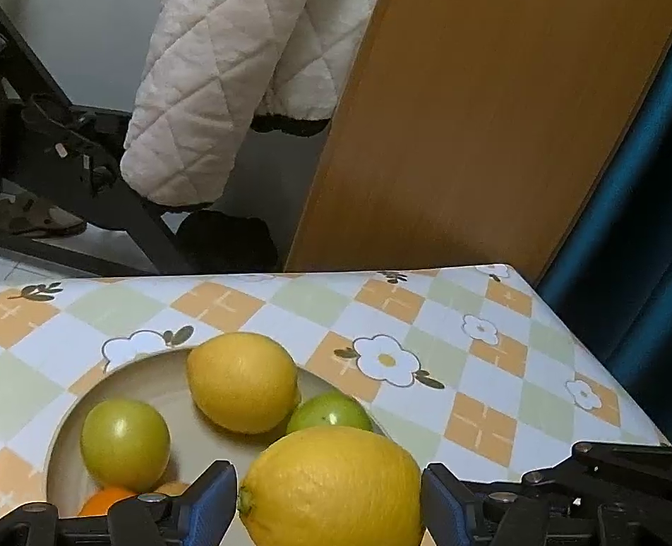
Prompt: Is pixel 626,42 in front of pixel 124,95, as seen from the camera? Answer yes or no.
Response: Yes

Prompt: Looking at this photo, what's the depth of pixel 460,289? Give it in meters. Use a full sentence.
Response: The z-distance from the camera to pixel 460,289 is 0.535 meters.

Prompt: From pixel 626,42, how far is pixel 460,289? Give it in meters. Use a full sentence.
Response: The estimated distance from pixel 460,289 to pixel 626,42 is 0.343 meters.

